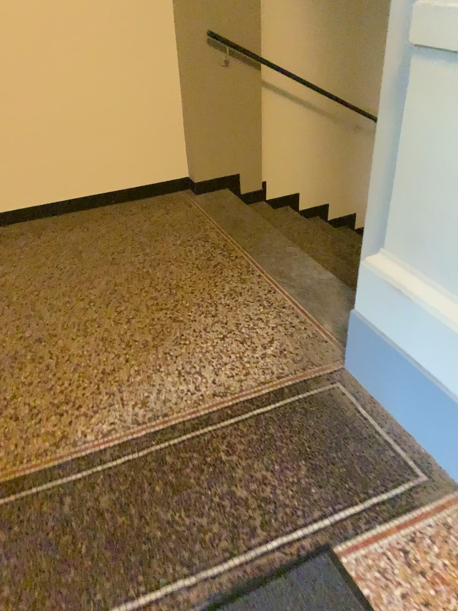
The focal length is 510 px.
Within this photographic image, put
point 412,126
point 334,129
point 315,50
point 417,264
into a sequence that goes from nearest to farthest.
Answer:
1. point 412,126
2. point 417,264
3. point 315,50
4. point 334,129

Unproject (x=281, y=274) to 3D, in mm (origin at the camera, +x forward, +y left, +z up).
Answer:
(2688, -284, 130)

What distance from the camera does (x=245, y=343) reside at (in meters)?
2.23

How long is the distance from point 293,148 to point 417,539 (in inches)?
124

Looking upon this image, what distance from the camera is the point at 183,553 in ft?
4.74

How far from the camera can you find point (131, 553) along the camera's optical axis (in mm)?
1453

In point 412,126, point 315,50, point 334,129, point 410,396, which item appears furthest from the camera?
point 334,129

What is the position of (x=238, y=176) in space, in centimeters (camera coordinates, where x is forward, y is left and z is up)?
(377, -8, 91)

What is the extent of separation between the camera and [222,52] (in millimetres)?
3252

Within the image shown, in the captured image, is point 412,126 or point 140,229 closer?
point 412,126

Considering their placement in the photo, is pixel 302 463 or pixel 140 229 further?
pixel 140 229

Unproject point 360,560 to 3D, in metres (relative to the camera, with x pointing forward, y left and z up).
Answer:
(1.40, -0.36, -0.72)

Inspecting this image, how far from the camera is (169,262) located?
287 cm

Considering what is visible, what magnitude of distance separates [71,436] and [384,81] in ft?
5.31

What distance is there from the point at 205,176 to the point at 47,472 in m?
2.48

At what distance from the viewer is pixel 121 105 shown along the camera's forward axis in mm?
3273

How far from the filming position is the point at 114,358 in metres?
2.19

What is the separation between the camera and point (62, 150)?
10.7ft

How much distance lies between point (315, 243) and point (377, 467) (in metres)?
1.93

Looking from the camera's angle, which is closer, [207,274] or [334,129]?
[207,274]

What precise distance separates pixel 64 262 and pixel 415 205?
2.08 metres

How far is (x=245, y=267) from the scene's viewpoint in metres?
2.79

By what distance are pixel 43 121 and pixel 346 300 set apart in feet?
7.03
